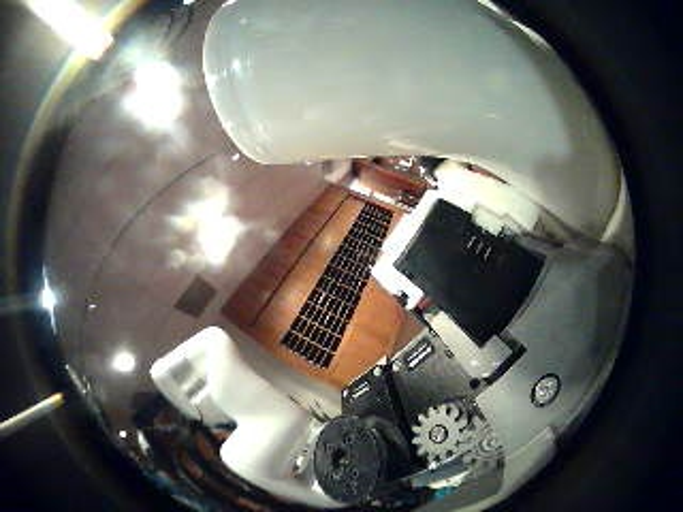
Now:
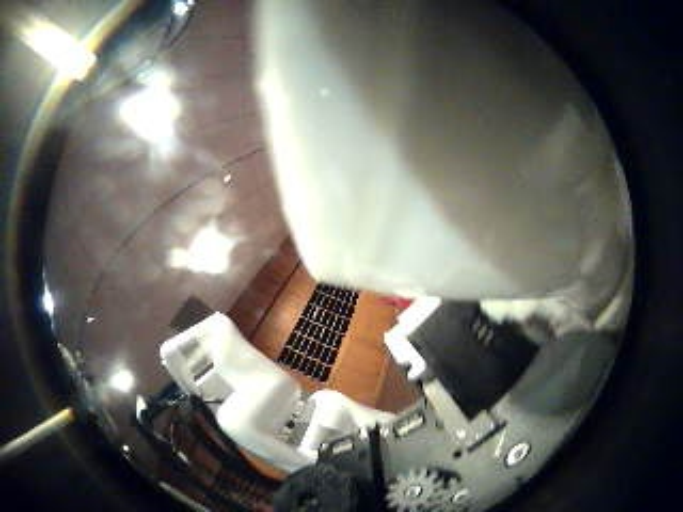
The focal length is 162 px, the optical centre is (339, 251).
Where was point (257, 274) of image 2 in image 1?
[263, 256]
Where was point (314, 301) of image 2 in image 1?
[321, 287]
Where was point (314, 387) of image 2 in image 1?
[315, 373]
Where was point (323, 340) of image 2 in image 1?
[327, 326]
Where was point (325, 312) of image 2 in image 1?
[331, 298]
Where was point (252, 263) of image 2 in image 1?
[259, 245]
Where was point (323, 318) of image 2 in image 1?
[329, 304]
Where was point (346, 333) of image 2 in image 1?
[351, 321]
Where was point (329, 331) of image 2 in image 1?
[334, 318]
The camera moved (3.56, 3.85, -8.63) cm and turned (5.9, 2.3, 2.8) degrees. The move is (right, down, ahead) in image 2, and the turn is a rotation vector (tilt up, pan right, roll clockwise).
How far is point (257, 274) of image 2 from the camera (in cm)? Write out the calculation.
Same point in image 1: (263, 256)
Lens distortion: small
Without the rotation = (263, 256) rotated by (-5.9, -2.3, -2.8) degrees = (255, 277)
Parallax in y = 277 − 274 = 3 px, too small to triangulate
Depth ≈ 327.9 cm
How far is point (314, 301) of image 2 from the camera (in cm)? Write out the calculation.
Same point in image 1: (321, 287)
Lens distortion: small
Without the rotation = (321, 287) rotated by (-5.9, -2.3, -2.8) degrees = (316, 306)
Parallax in y = 306 − 301 = 5 px, too small to triangulate
Depth ≈ 312.5 cm
